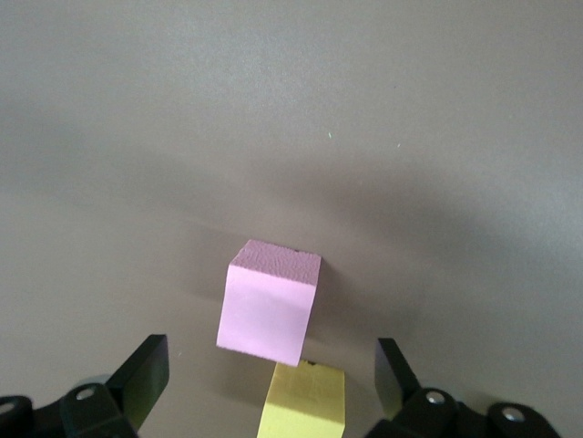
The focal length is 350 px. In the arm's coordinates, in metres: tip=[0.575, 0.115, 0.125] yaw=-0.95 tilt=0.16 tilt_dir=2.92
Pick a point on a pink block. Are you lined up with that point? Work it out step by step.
Pink block: at (271, 278)
Going straight down, the gripper lands at: (292, 295)
Offset right in the picture ≈ -0.013 m
Offset up in the picture ≈ 0.012 m
Picture right, in the arm's axes = (cos(yaw), sin(yaw)) = (cos(-0.95), sin(-0.95)) = (0.582, -0.813)
Picture up, in the arm's axes = (-sin(yaw), cos(yaw)) = (0.813, 0.582)
Move = offset right * picture right + offset up * picture up = -0.013 * (0.582, -0.813) + 0.012 * (0.813, 0.582) = (0.002, 0.018) m
Goal = tip + move = (0.575, 0.115) + (0.002, 0.018) = (0.577, 0.133) m
Distance to move = sqrt(0.002^2 + 0.018^2) = 0.018 m
Lined up (within 0.02 m)? 0.018 < 0.02, so yes
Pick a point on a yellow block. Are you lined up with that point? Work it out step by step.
Yellow block: at (304, 403)
Going straight down, the gripper lands at: (292, 295)
Offset right in the picture ≈ 0.006 m
Offset up in the picture ≈ -0.089 m
Picture right, in the arm's axes = (cos(yaw), sin(yaw)) = (cos(-0.95), sin(-0.95)) = (0.582, -0.813)
Picture up, in the arm's axes = (-sin(yaw), cos(yaw)) = (0.813, 0.582)
Move = offset right * picture right + offset up * picture up = 0.006 * (0.582, -0.813) + (-0.089) * (0.813, 0.582) = (-0.069, -0.057) m
Goal = tip + move = (0.575, 0.115) + (-0.069, -0.057) = (0.506, 0.058) m
Distance to move = sqrt((-0.069)^2 + (-0.057)^2) = 0.089 m
Lined up (within 0.02 m)? 0.089 >= 0.02, so no
